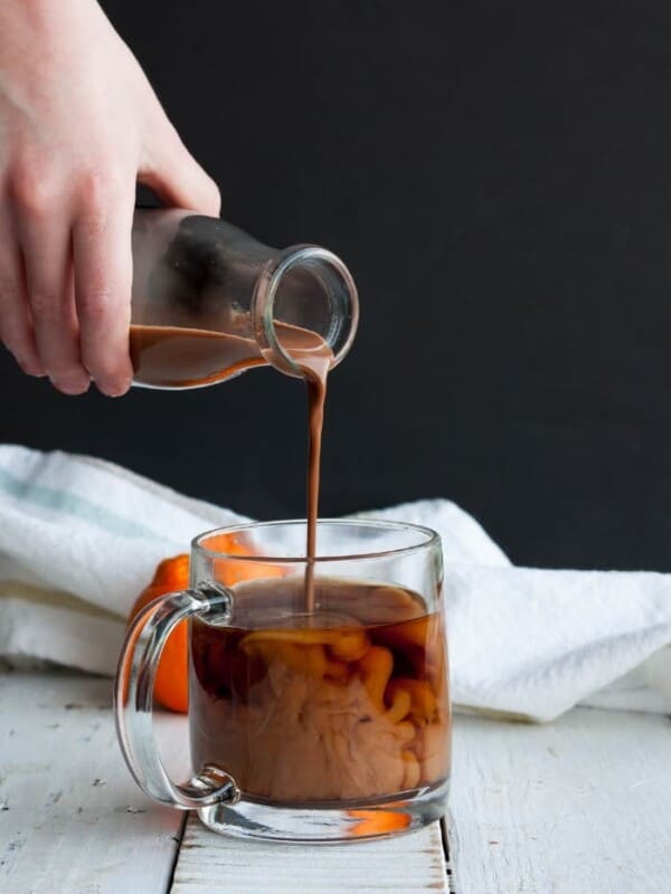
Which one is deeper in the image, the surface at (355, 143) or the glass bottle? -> The farther one is the surface at (355, 143).
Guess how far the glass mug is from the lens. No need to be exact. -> I'd estimate 65 cm.
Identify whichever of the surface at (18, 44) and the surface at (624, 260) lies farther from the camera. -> That would be the surface at (624, 260).
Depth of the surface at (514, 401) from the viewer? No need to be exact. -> Estimated at 104 cm.
